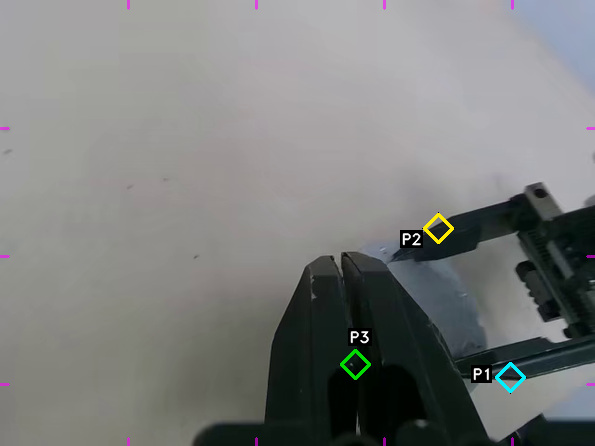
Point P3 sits 61 mm from the camera.
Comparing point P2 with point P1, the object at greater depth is point P2.
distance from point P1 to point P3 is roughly 142 mm
